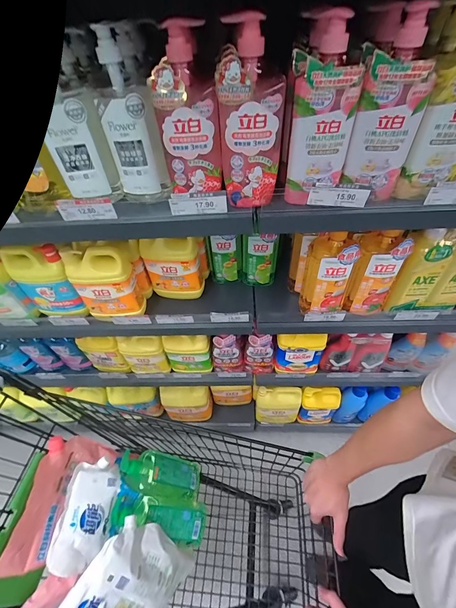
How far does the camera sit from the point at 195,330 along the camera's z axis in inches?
29.88

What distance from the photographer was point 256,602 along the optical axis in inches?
25.65

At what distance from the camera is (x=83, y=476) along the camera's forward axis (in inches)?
25.99

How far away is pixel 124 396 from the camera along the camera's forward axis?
1.132 meters

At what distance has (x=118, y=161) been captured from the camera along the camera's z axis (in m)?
0.490

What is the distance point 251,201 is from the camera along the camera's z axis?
48.8cm

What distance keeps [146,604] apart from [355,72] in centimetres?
102.8

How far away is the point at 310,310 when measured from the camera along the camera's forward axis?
0.701 m

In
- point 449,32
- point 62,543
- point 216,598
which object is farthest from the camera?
point 216,598

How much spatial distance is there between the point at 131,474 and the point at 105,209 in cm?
64.2

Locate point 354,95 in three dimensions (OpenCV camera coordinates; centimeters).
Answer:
(17.7, -29.3, 38.2)

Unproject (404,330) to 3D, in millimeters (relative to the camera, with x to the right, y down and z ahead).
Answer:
(463, 69, 715)

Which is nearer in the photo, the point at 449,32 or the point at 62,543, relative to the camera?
the point at 449,32

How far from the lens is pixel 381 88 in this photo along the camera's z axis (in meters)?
0.375

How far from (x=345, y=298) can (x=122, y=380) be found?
0.803m

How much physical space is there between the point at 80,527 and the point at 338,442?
3.509 ft

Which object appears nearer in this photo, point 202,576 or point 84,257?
point 84,257

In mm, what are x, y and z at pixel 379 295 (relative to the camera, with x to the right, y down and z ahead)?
(373, -22, 673)

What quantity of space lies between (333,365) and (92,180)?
0.878m

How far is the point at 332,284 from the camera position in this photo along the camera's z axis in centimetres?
64.4

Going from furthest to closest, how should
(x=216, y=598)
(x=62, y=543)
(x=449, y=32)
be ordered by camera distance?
(x=216, y=598), (x=62, y=543), (x=449, y=32)

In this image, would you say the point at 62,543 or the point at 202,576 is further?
the point at 202,576

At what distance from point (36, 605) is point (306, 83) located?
107.9 cm
